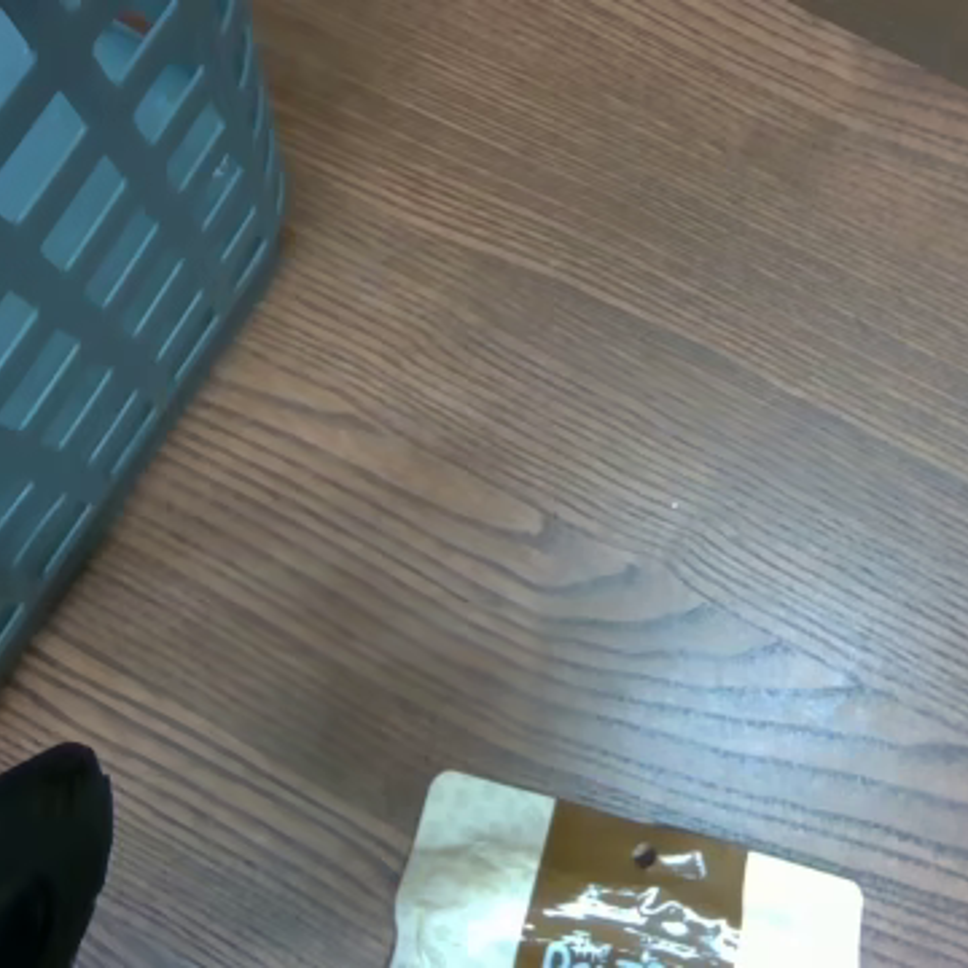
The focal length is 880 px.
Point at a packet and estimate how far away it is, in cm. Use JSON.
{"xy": [549, 885], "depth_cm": 29.0}
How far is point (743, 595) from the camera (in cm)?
32.7
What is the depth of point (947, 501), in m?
0.34
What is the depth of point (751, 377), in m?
0.34
